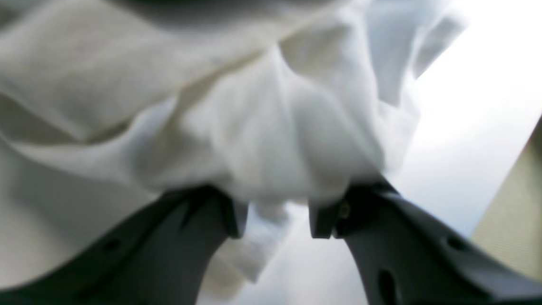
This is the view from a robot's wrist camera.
Of the spot at x=106, y=238 and the spot at x=514, y=112, the one with the larger depth is the spot at x=514, y=112.
Ranking the spot at x=48, y=242 and the spot at x=463, y=102 by depth, the farther comes out as the spot at x=463, y=102.
Subtracting the depth of the spot at x=397, y=267 from that of the spot at x=505, y=105 gives 16.2 cm.
The picture puts the spot at x=492, y=290 at a depth of 4.3 cm.
